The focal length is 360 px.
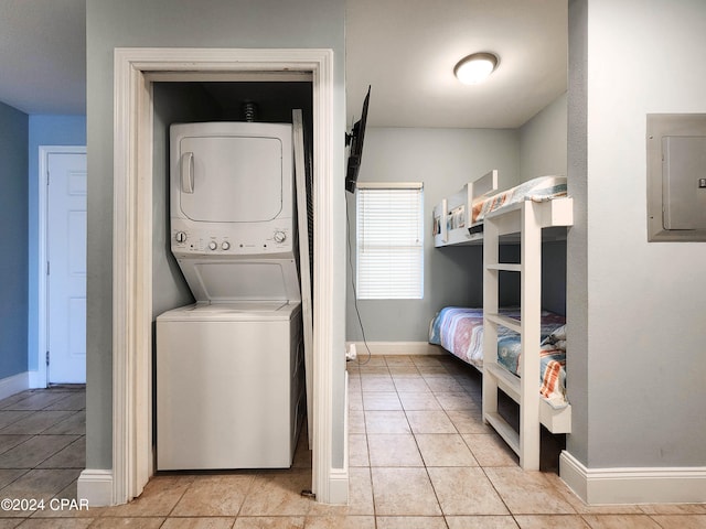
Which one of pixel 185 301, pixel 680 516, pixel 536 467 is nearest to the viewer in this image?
pixel 680 516

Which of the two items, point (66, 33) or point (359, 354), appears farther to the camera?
point (359, 354)

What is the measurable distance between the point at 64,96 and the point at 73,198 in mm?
818

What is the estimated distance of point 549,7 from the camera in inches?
81.4

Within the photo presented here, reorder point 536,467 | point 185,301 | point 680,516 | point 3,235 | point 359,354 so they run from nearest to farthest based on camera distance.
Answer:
1. point 680,516
2. point 536,467
3. point 185,301
4. point 3,235
5. point 359,354

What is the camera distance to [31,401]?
8.91ft

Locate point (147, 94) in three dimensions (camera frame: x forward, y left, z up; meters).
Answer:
(1.59, 0.92, 0.76)

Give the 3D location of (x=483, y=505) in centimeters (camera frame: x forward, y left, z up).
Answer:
(148, -54, -100)

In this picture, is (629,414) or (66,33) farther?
(66,33)

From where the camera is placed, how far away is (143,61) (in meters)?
1.47

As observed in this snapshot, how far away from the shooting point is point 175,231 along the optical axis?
1.80 meters

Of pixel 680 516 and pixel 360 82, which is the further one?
pixel 360 82

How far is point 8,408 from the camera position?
8.50ft

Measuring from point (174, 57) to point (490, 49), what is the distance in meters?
2.07

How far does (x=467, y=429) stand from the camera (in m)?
2.17

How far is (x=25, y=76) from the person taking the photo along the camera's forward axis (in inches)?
95.5

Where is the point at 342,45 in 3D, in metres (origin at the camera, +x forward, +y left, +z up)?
(1.51, 0.04, 0.92)

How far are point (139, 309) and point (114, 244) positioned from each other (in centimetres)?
29

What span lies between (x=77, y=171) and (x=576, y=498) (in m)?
4.05

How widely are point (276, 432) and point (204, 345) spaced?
1.73 ft

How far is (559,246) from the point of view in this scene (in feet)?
10.6

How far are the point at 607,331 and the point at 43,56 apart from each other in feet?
11.3

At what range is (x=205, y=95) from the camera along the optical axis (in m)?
2.39
